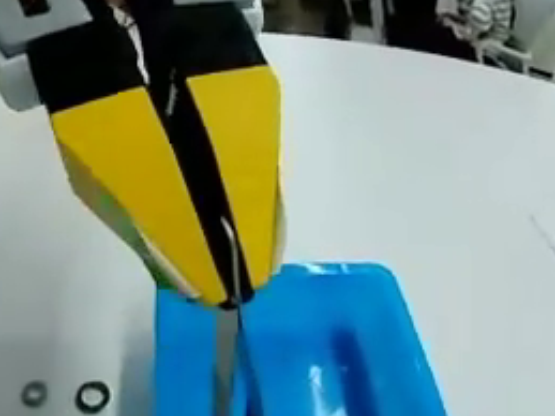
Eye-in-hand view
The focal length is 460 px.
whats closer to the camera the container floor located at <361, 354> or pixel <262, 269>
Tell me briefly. Going with pixel <262, 269>.
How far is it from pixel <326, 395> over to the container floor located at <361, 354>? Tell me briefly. About 0.032 m.
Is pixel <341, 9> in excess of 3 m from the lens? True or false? false
